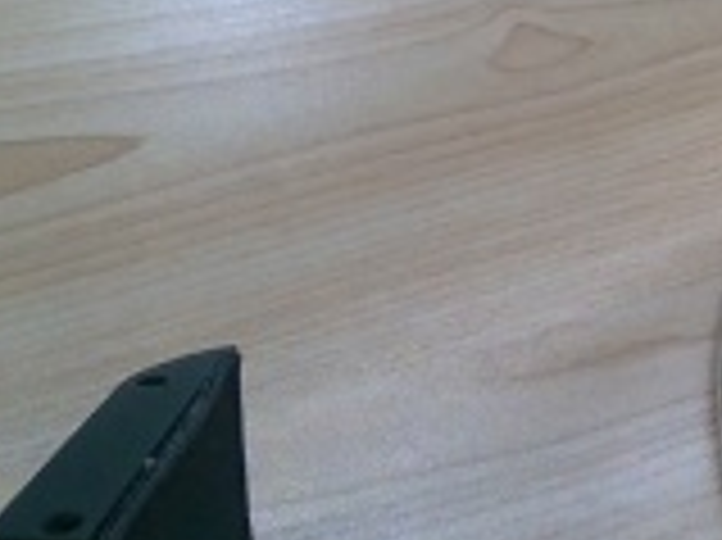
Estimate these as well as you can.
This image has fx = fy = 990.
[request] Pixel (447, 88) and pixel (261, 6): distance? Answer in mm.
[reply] They're about 35 millimeters apart.
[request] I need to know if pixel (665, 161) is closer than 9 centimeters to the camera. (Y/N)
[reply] N
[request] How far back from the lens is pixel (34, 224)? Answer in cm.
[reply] It's roughly 14.9 centimeters from the lens.
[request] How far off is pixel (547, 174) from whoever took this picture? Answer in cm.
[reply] 16.6 centimeters.
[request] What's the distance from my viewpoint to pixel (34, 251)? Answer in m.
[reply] Approximately 0.146 meters.
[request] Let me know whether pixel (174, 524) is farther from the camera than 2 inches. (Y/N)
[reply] Y
